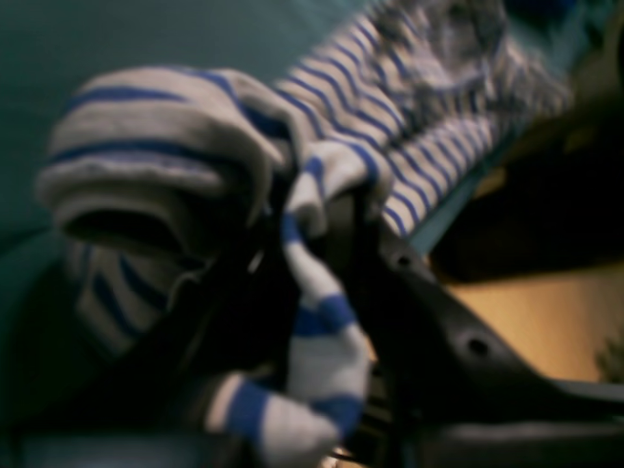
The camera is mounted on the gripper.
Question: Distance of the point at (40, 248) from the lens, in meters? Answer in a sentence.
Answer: The point at (40, 248) lies at roughly 0.180 meters from the camera.

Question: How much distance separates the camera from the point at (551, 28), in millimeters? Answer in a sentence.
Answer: The point at (551, 28) lies at roughly 480 millimeters from the camera.

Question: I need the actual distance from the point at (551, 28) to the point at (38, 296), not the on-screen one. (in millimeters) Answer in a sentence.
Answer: The distance of the point at (551, 28) from the point at (38, 296) is about 645 millimeters.

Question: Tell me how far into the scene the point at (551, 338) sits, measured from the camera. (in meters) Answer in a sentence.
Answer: From the lens, the point at (551, 338) is about 1.448 meters away.

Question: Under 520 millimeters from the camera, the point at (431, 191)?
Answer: Yes

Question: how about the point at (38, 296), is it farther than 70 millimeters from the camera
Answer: Yes

